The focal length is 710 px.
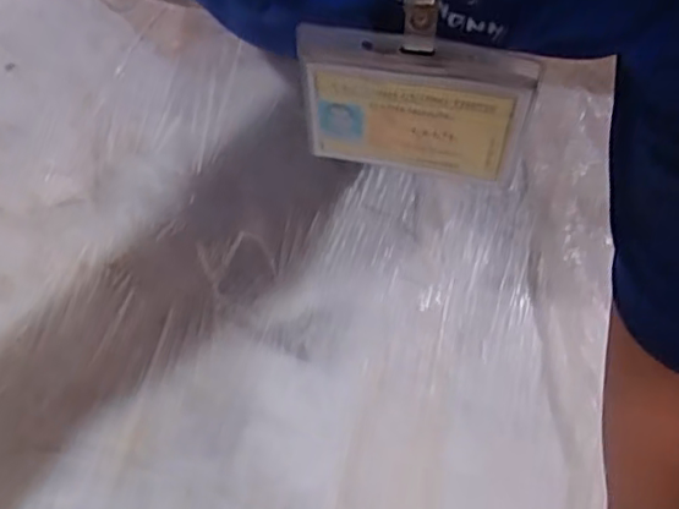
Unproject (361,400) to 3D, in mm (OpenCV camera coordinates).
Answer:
(15, 98, 480)

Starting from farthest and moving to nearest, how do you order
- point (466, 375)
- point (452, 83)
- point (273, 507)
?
point (466, 375) > point (273, 507) > point (452, 83)

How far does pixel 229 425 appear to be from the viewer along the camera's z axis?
46.5 cm

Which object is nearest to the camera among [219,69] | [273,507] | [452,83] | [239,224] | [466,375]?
[452,83]

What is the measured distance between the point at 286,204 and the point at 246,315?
3.83 inches

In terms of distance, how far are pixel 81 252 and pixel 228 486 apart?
20.4cm

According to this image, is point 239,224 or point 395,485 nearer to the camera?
point 395,485

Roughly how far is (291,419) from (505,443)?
0.141 metres

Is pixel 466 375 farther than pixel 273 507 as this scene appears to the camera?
Yes

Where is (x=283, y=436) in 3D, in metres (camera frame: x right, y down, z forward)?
(-0.037, 0.118, 0.464)

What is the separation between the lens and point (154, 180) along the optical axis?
562mm

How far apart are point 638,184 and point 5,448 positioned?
0.396 m

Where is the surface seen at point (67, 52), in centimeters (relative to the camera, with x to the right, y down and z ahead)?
(-24.4, -18.2, 64.0)

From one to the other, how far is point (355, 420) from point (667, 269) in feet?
0.898

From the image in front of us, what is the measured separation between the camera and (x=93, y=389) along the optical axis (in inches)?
18.38

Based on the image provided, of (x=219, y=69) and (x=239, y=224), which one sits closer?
(x=239, y=224)

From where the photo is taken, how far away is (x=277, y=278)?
1.710 ft

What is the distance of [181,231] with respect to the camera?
21.10 inches

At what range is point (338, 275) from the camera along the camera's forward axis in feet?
1.738

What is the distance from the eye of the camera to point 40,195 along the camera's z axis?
0.546 metres

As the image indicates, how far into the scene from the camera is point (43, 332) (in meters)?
0.487

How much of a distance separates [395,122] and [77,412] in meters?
0.288

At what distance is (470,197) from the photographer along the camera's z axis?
57.5 centimetres
